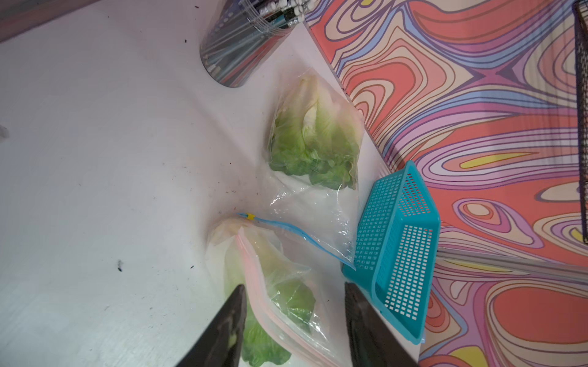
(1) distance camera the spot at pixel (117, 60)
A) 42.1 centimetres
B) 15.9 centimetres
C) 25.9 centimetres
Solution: C)
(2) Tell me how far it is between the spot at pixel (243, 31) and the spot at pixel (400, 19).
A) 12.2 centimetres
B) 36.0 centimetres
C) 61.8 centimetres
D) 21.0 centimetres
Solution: B)
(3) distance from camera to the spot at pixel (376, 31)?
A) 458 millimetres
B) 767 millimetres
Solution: A)
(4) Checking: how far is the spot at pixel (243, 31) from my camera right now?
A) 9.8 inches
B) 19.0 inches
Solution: A)
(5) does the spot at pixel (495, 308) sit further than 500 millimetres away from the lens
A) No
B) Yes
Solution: B)
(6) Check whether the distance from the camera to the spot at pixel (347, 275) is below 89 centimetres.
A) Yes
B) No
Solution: A)
